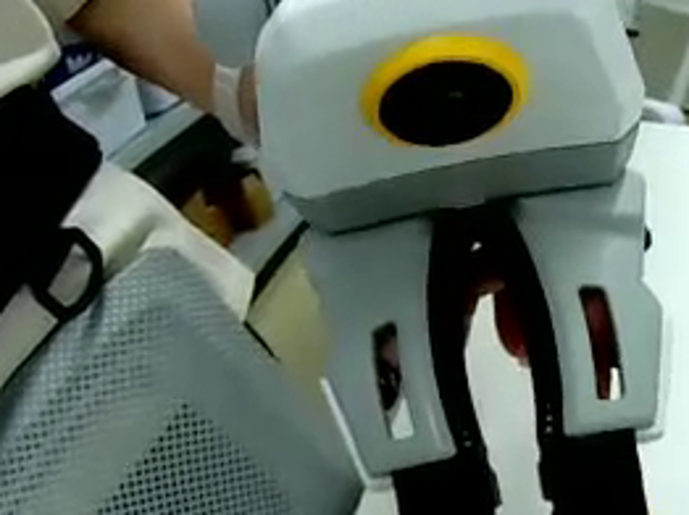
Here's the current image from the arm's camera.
The surface at <237, 240> is at a depth of 188.9cm.
The surface at <316, 187> is at a depth of 11.5cm.
The surface at <240, 271> is at a depth of 30.1cm.
